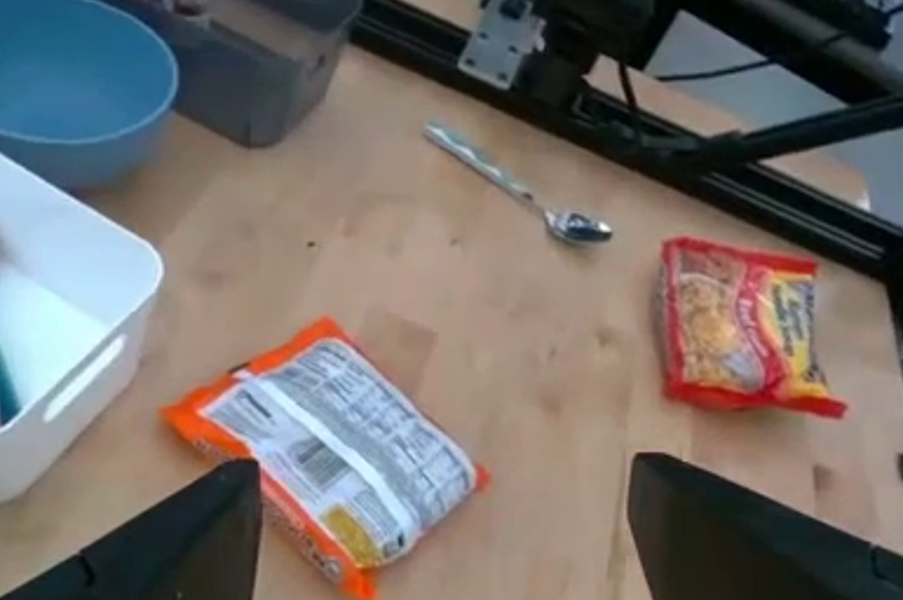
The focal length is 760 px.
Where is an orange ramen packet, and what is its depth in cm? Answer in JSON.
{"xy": [367, 472], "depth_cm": 38.6}
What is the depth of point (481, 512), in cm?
43.5
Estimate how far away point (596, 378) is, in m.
0.520
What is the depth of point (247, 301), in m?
0.481
